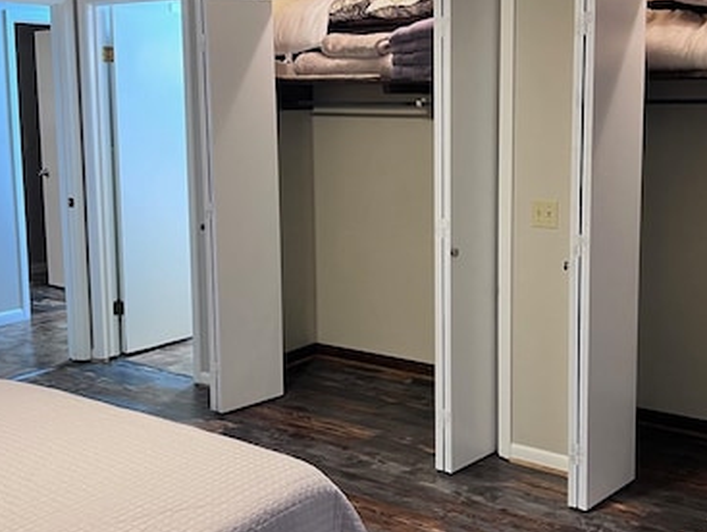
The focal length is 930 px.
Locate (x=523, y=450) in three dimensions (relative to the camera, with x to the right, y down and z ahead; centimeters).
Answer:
(71, 77, 393)

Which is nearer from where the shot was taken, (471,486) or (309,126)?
(471,486)

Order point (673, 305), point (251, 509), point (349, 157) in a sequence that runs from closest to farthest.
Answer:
point (251, 509)
point (673, 305)
point (349, 157)

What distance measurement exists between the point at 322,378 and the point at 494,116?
6.57ft

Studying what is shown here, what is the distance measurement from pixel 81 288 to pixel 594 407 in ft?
10.7

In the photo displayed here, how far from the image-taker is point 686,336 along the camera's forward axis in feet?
13.7

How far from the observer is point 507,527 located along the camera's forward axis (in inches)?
132

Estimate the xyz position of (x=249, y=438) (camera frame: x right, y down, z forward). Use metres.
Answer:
(-0.47, 0.78, 4.27)

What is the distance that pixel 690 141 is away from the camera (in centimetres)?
404

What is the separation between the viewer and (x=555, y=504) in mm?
3531

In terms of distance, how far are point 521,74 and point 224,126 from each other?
147cm

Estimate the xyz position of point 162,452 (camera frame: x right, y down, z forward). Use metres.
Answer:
(-0.48, 0.47, 2.39)

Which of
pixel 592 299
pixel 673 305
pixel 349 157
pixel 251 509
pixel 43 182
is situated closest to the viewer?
pixel 251 509

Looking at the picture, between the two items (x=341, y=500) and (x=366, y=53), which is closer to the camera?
(x=341, y=500)

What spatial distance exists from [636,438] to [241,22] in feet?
8.59

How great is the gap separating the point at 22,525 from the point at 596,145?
219 centimetres

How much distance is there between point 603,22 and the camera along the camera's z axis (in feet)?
10.5

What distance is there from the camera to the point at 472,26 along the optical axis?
3629 mm

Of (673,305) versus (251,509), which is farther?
(673,305)

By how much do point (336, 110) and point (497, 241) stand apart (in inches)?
67.0

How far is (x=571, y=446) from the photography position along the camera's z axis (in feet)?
11.3

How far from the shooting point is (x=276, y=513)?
213 centimetres

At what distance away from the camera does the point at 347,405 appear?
15.5ft
